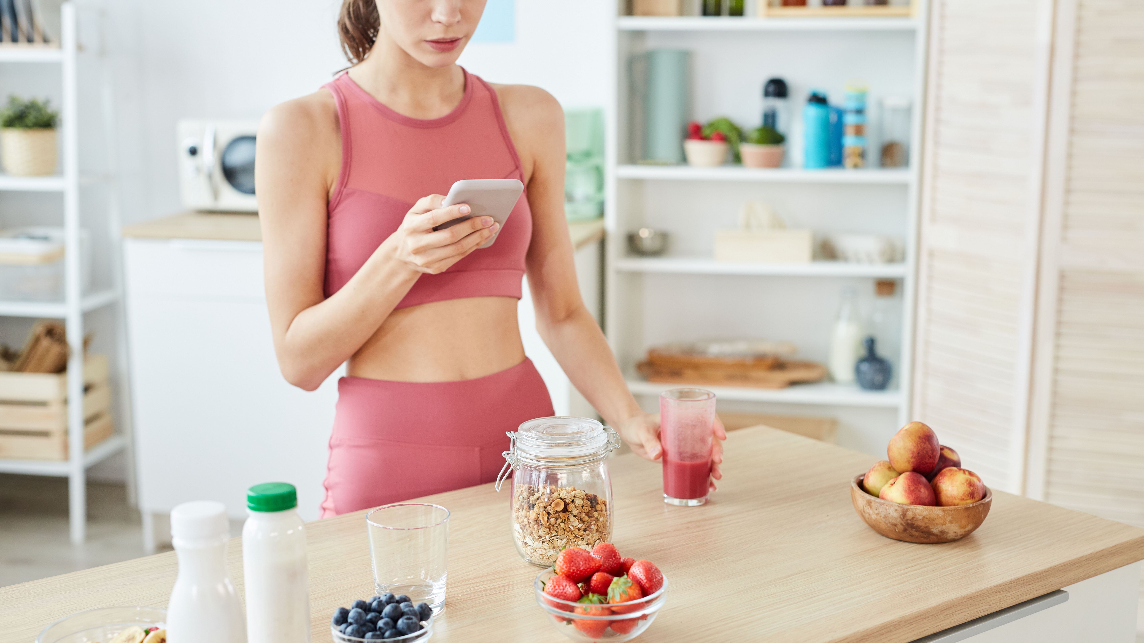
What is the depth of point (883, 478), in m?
1.179
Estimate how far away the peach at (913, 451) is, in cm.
115.6
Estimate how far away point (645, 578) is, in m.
0.888
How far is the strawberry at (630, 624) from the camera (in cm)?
86.7
